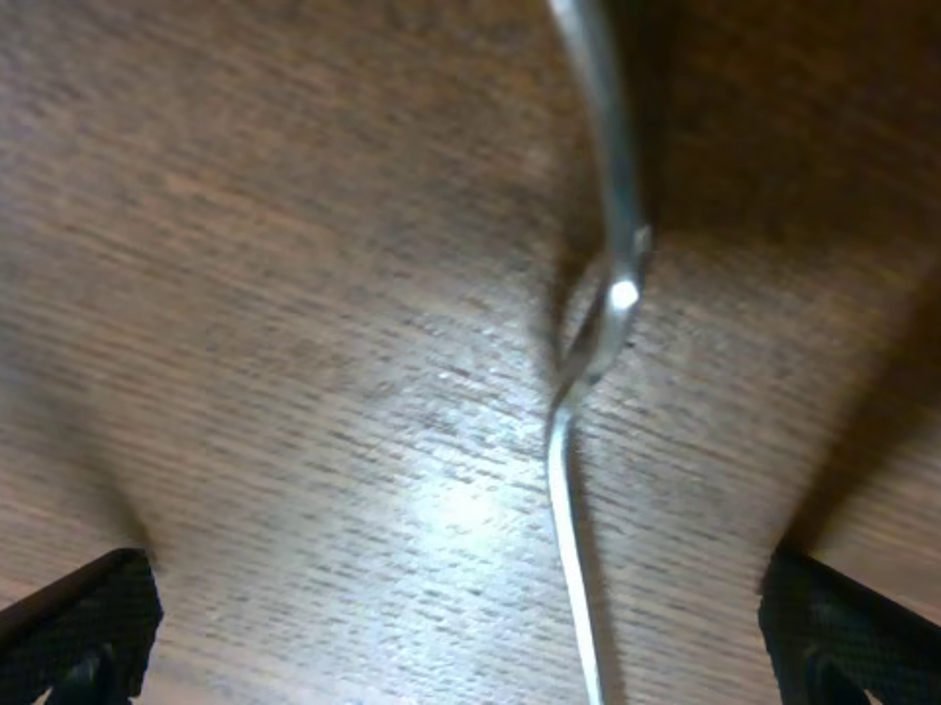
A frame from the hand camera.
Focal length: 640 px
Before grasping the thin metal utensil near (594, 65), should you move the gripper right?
Yes
